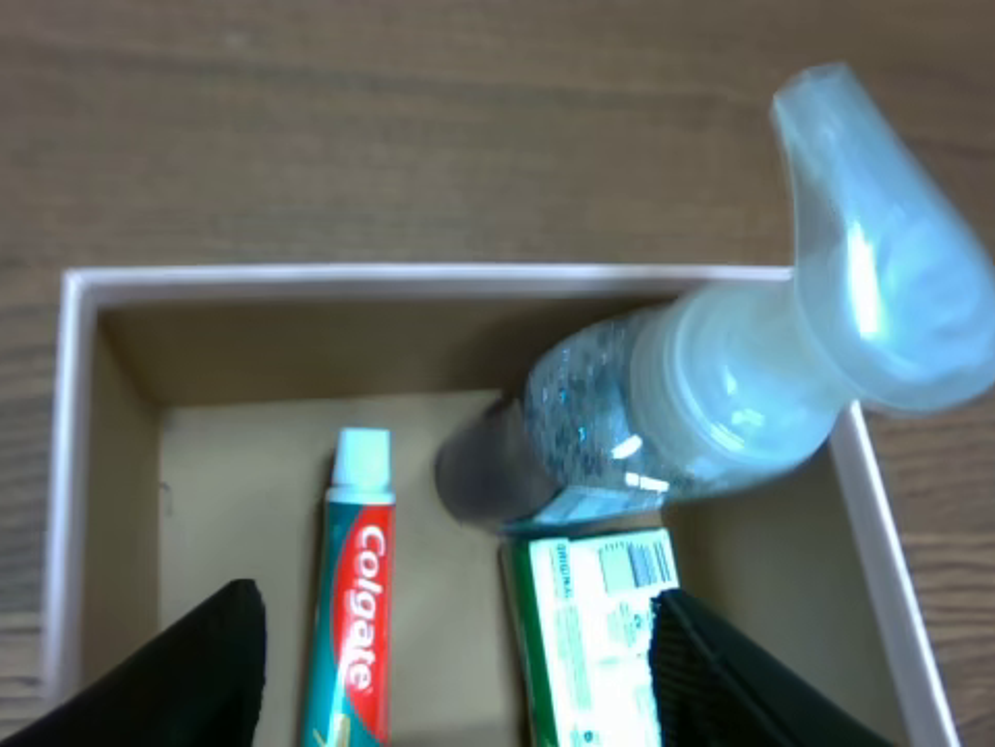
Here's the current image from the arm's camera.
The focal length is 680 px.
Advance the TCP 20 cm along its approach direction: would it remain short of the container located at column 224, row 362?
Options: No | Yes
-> No
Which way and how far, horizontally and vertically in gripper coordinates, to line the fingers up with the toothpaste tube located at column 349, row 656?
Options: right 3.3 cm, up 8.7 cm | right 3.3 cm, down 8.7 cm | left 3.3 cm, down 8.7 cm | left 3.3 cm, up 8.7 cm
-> left 3.3 cm, down 8.7 cm
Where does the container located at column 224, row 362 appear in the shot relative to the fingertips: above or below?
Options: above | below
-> above
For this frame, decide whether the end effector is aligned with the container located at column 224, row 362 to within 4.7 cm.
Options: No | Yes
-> No
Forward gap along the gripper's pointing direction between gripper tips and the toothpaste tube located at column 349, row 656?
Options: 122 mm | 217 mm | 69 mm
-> 69 mm
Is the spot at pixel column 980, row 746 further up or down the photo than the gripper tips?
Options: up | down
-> down
